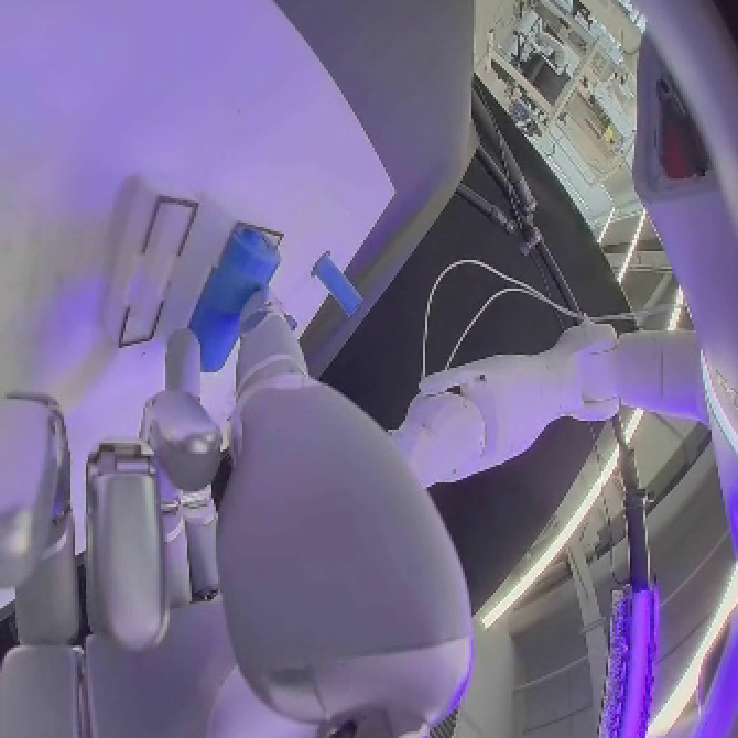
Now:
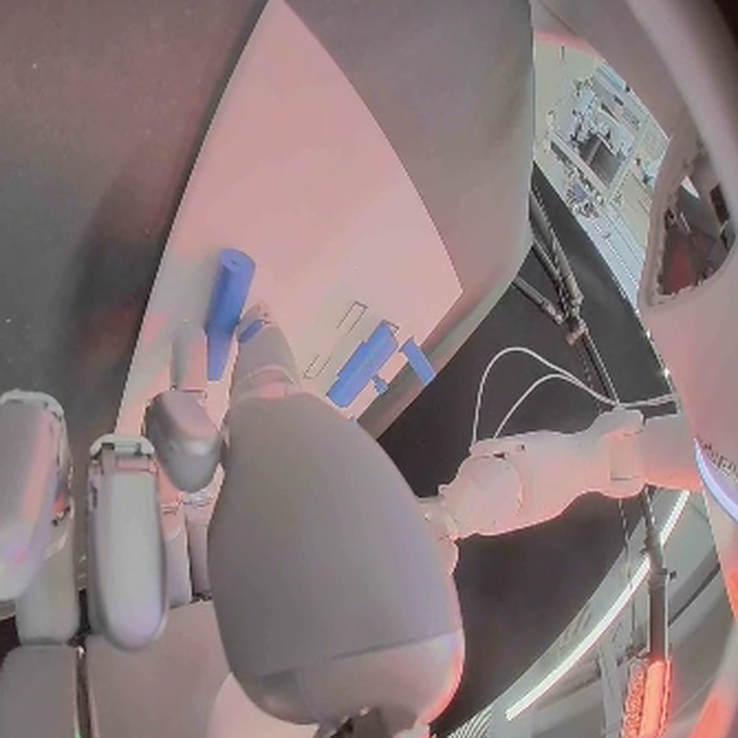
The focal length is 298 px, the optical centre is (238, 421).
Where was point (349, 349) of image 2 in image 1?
[194, 294]
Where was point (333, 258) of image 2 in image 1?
[89, 145]
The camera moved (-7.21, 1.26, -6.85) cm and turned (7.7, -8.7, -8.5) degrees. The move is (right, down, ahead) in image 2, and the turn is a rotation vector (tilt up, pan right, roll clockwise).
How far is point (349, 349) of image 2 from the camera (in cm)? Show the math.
In image 1: (194, 294)
Lens distortion: too large to triangulate
Estimated depth ≈ 19.8 cm
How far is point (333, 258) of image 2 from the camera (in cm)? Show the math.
In image 1: (89, 145)
Lens distortion: too large to triangulate
Estimated depth ≈ 14.4 cm
